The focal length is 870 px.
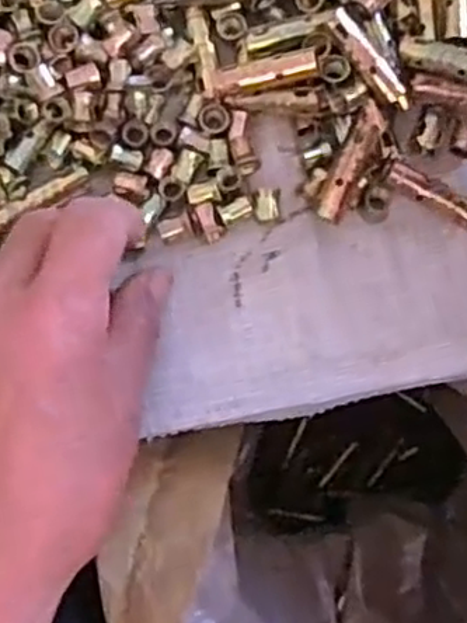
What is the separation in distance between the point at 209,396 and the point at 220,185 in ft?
0.261

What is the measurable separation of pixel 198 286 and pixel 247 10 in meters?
0.115

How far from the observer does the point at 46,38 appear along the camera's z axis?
32.8cm

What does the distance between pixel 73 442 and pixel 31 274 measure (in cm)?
5.3

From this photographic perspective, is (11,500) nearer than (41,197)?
Yes

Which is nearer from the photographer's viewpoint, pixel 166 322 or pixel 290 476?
pixel 166 322

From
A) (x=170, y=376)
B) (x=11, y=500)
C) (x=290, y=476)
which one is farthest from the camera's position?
(x=290, y=476)

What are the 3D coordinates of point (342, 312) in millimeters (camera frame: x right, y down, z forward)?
(41, -1, 329)

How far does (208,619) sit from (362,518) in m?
0.213

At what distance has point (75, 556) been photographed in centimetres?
27.0

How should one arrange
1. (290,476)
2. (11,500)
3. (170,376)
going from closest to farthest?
1. (11,500)
2. (170,376)
3. (290,476)

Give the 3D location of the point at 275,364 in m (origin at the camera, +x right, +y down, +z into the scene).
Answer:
(0.016, 0.019, 0.326)

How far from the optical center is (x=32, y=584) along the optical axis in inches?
10.49

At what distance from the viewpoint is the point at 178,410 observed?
1.049 feet

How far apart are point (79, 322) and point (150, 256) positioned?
0.068 metres

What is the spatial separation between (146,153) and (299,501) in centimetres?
29.2

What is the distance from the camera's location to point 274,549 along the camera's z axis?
532 mm

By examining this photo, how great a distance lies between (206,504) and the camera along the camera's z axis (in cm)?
35.1

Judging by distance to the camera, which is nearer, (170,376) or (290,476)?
(170,376)

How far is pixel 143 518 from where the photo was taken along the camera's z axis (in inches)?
14.04

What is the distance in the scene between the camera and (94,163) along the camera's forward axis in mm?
333

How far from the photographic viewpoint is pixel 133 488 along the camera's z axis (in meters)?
0.367

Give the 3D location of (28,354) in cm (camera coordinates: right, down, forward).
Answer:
(-6.1, 1.2, 26.3)
